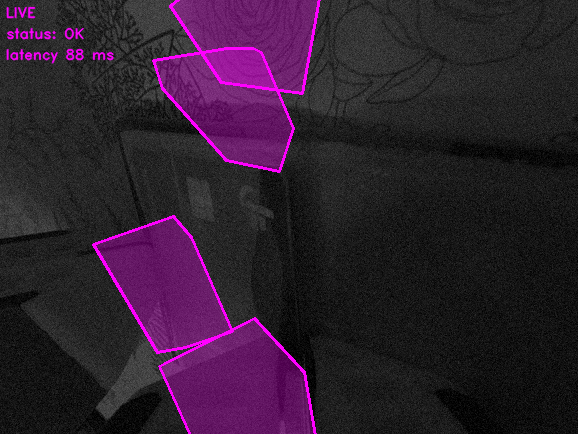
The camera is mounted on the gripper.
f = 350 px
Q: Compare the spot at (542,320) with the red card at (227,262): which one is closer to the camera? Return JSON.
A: {"estimate": "spot at (542,320)"}
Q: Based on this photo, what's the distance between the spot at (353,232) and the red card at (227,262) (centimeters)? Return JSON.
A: {"estimate_cm": 4.8}
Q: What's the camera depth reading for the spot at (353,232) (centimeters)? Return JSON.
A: {"estimate_cm": 8.3}
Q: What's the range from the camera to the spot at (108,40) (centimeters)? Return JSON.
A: {"estimate_cm": 10.4}
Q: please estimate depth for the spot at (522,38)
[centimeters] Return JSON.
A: {"estimate_cm": 4.8}
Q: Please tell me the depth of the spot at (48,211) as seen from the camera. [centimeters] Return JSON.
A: {"estimate_cm": 19.4}
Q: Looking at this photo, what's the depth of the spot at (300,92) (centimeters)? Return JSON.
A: {"estimate_cm": 7.2}
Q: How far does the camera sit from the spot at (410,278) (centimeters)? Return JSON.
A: {"estimate_cm": 7.7}
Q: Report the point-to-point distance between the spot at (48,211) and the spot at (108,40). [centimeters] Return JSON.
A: {"estimate_cm": 13.0}
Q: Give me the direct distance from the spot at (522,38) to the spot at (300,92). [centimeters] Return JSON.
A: {"estimate_cm": 3.8}
